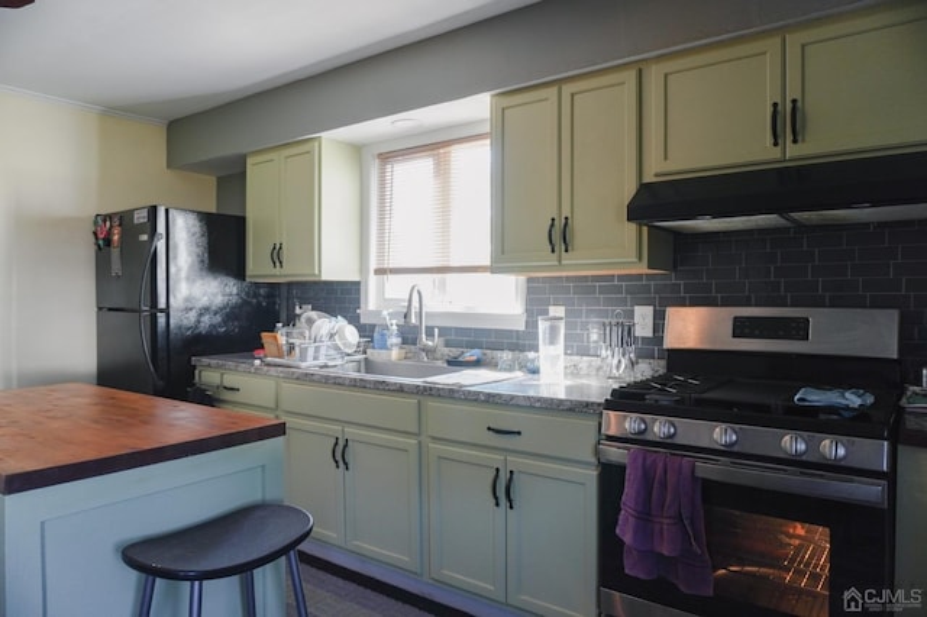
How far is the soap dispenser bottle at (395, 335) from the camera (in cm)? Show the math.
Endpoints: (393, 319), (394, 348)
Physical span: about 15.4 cm
Span in the image = sqrt((394 - 393)^2 + (348 - 319)^2) = 29 px
Focal length: about 630 px
Distance from the camera = focal length * physical span / span in the image = 630 * 15.4 / 29 = 334.6 cm
